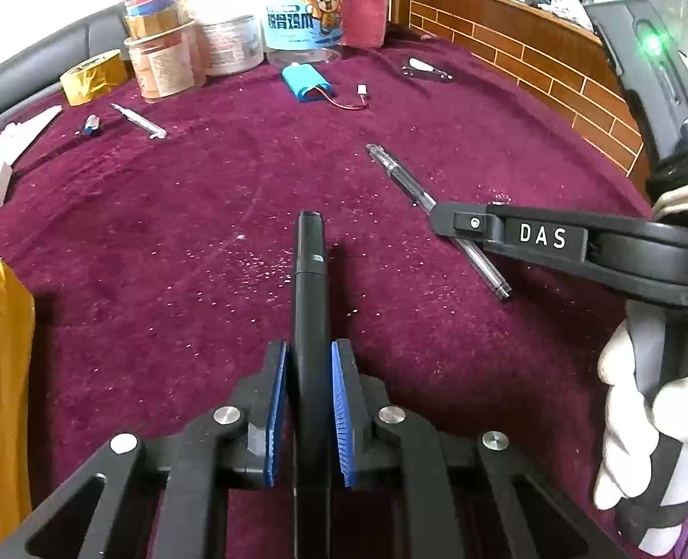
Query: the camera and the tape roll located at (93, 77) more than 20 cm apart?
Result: Yep
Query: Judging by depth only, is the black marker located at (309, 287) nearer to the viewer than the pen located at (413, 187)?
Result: Yep
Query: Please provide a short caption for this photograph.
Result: Gripper at work over a maroon cloth
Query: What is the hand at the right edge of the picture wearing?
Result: A white glove
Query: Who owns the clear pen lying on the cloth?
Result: The photograph does not show who owns the pen, so I cannot tell.
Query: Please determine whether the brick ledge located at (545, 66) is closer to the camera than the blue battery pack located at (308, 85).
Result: Nope
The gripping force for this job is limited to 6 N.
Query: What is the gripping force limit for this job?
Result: 6 N
